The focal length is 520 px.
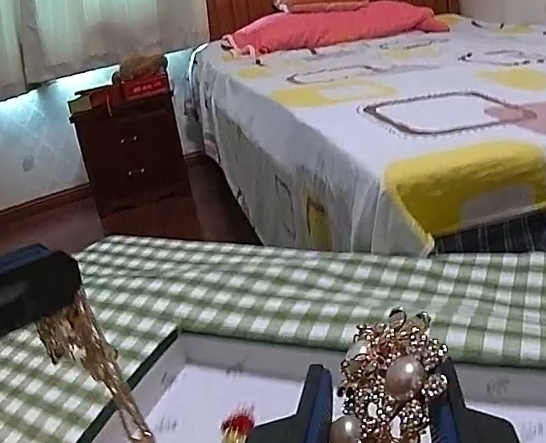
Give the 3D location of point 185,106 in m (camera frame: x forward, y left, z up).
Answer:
(2.384, 0.428, 0.539)

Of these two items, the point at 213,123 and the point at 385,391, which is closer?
the point at 385,391

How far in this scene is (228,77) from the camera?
4.985ft

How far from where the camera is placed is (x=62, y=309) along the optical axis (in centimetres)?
14.5

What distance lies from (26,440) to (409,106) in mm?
696

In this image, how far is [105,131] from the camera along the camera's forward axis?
6.767 feet

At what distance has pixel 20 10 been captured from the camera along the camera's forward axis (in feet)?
6.516

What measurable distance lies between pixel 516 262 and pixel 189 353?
321mm

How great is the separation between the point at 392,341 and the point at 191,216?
1.941 m

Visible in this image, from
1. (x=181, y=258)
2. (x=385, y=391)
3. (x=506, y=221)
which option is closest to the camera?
(x=385, y=391)

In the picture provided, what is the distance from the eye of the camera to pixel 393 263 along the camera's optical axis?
505 mm

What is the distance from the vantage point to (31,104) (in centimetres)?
226.4

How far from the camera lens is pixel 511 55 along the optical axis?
1226 mm

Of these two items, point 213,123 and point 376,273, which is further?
point 213,123

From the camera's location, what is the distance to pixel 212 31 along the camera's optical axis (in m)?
2.315

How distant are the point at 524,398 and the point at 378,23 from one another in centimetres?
199.0

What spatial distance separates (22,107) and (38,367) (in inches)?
86.31

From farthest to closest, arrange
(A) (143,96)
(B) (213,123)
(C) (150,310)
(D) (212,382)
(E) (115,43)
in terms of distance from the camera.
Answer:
(E) (115,43) > (A) (143,96) > (B) (213,123) > (C) (150,310) > (D) (212,382)

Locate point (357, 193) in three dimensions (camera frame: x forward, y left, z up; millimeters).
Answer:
(584, -96, 32)

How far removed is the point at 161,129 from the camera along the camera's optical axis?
6.986 feet

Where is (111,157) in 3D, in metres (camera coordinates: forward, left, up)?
(2.112, 0.696, 0.274)

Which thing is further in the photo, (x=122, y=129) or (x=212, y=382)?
(x=122, y=129)
